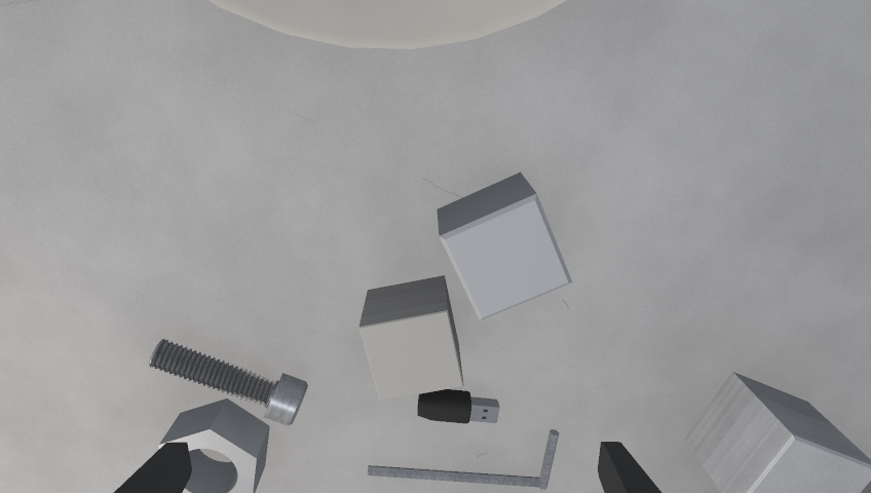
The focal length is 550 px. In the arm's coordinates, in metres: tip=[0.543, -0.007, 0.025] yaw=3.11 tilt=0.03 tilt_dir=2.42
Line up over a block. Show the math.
Block: at (411, 338)
Where the gripper would land: (403, 330)
Error right in the picture ≈ 0.002 m
Error up in the picture ≈ -0.003 m
Picture right, in the arm's axes = (cos(yaw), sin(yaw)) = (cos(3.11), sin(3.11)) = (-1.000, 0.032)
Picture up, in the arm's axes = (-sin(yaw), cos(yaw)) = (-0.032, -1.000)
Move = error right · picture right + error up · picture up = 0.002 · (-1.000, 0.032) + (-0.003) · (-0.032, -1.000) = (-0.002, 0.003) m
Target = tip + move = (0.543, -0.007) + (-0.002, 0.003) = (0.541, -0.004) m
Distance to move = √((-0.002)² + 0.003²) = 0.004 m
Lined up before the move (within 0.02 m)? 0.004 < 0.02, so yes
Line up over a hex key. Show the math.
Hex key: at (475, 476)
Where the gripper would land: (403, 330)
Error right in the picture ≈ 0.029 m
Error up in the picture ≈ -0.091 m
Picture right, in the arm's axes = (cos(yaw), sin(yaw)) = (cos(3.11), sin(3.11)) = (-1.000, 0.032)
Picture up, in the arm's axes = (-sin(yaw), cos(yaw)) = (-0.032, -1.000)
Move = error right · picture right + error up · picture up = 0.029 · (-1.000, 0.032) + (-0.091) · (-0.032, -1.000) = (-0.026, 0.092) m
Target = tip + move = (0.543, -0.007) + (-0.026, 0.092) = (0.517, 0.085) m
Distance to move = √((-0.026)² + 0.092²) = 0.096 m
Lined up before the move (within 0.02 m)? 0.096 ≥ 0.02, so no
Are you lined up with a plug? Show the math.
Plug: at (457, 407)
Where the gripper would land: (403, 330)
Error right in the picture ≈ 0.019 m
Error up in the picture ≈ -0.046 m
Picture right, in the arm's axes = (cos(yaw), sin(yaw)) = (cos(3.11), sin(3.11)) = (-1.000, 0.032)
Picture up, in the arm's axes = (-sin(yaw), cos(yaw)) = (-0.032, -1.000)
Move = error right · picture right + error up · picture up = 0.019 · (-1.000, 0.032) + (-0.046) · (-0.032, -1.000) = (-0.018, 0.047) m
Target = tip + move = (0.543, -0.007) + (-0.018, 0.047) = (0.525, 0.040) m
Distance to move = √((-0.018)² + 0.047²) = 0.050 m
Lined up (within 0.02 m)? 0.050 ≥ 0.02, so no
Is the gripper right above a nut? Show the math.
Nut: at (224, 437)
Where the gripper would land: (403, 330)
Error right in the picture ≈ -0.073 m
Error up in the picture ≈ -0.052 m
Picture right, in the arm's axes = (cos(yaw), sin(yaw)) = (cos(3.11), sin(3.11)) = (-1.000, 0.032)
Picture up, in the arm's axes = (-sin(yaw), cos(yaw)) = (-0.032, -1.000)
Move = error right · picture right + error up · picture up = -0.073 · (-1.000, 0.032) + (-0.052) · (-0.032, -1.000) = (0.075, 0.050) m
Target = tip + move = (0.543, -0.007) + (0.075, 0.050) = (0.618, 0.043) m
Distance to move = √(0.075² + 0.050²) = 0.090 m
Lined up (within 0.02 m)? 0.090 ≥ 0.02, so no
